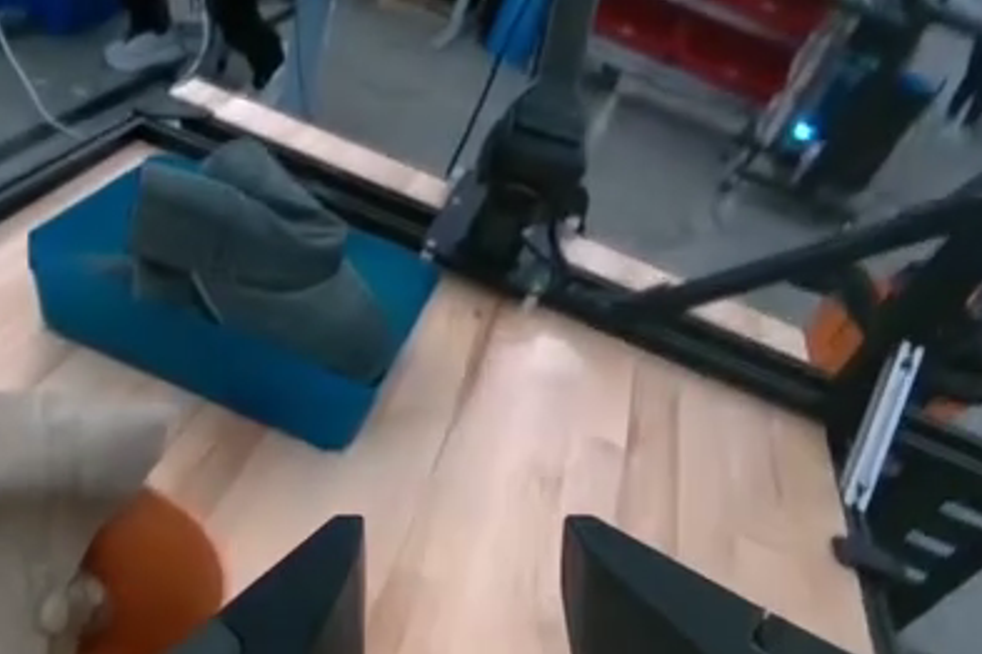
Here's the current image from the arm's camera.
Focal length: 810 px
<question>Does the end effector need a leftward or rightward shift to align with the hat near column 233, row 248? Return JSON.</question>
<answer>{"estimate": "left"}</answer>
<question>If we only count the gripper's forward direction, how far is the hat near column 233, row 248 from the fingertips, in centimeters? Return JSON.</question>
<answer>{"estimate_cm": 41.5}</answer>
